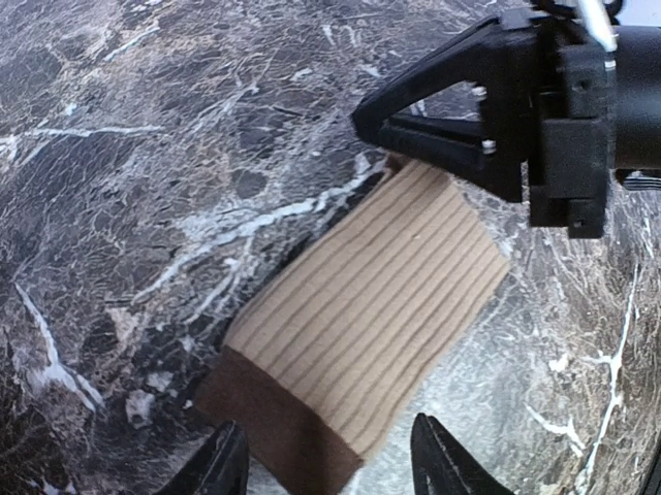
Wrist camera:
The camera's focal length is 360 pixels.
Of the spot at (609,77) and the spot at (439,322), the one farther from the camera is the spot at (439,322).
Along the camera's viewing axis, the spot at (525,219) is 0.197 metres out.
The image puts the spot at (427,52) at a depth of 0.227 metres.
The spot at (599,453) appears at a camera distance of 0.161 metres.
The spot at (171,125) lies at roughly 0.164 metres from the camera.
From the viewpoint of this photo, the spot at (433,372) is 0.155 metres away.
